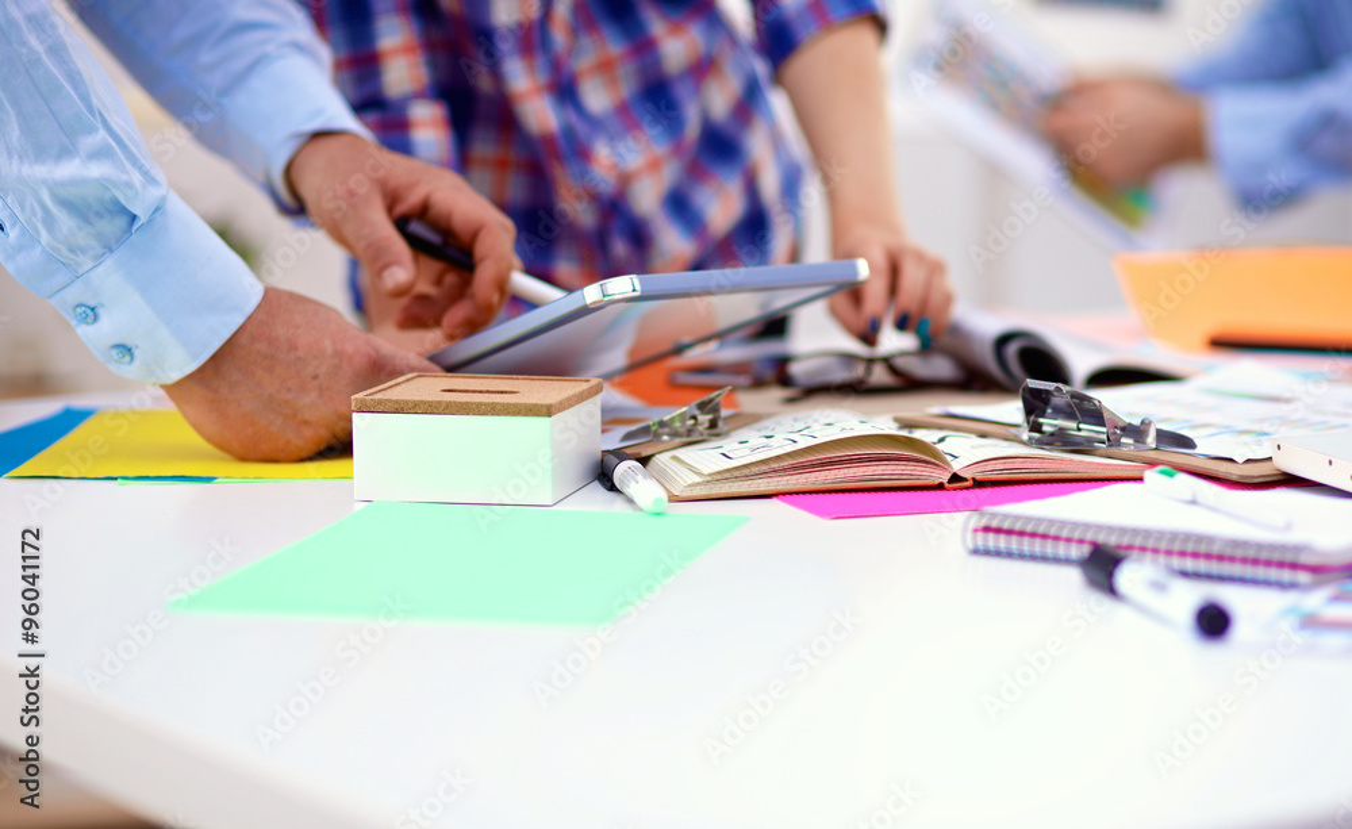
viewer distance to the white box near x=476, y=440 (cm): 64.1
the tablet computer near x=644, y=317 len (cm): 25.0
real length of the white box near x=476, y=440 (cm): 11.8
the white box near x=476, y=440 distance from the tablet computer near x=644, y=317 (cm): 15.6
